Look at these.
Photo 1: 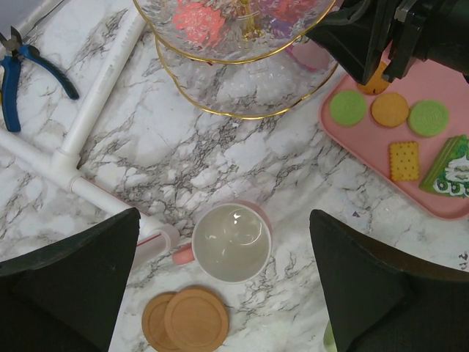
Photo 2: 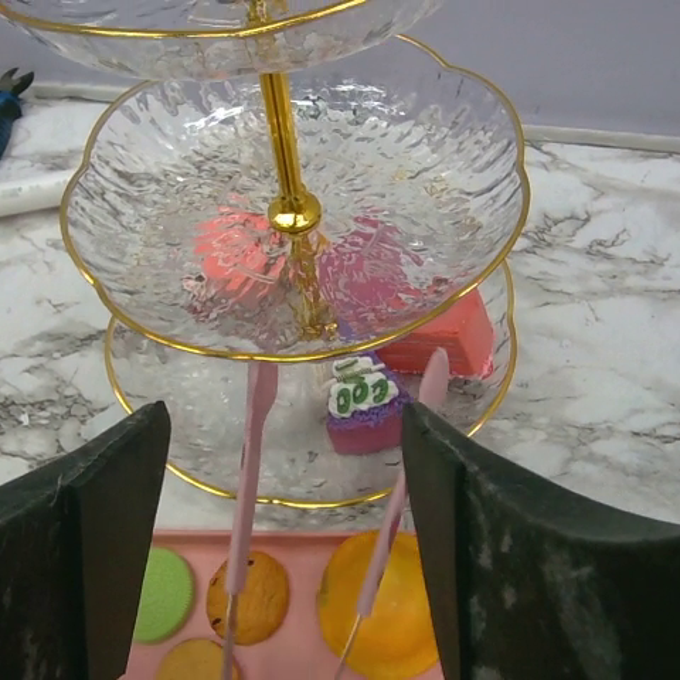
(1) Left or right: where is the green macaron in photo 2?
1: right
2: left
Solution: 2: left
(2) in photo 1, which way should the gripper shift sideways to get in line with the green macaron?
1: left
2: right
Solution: 2: right
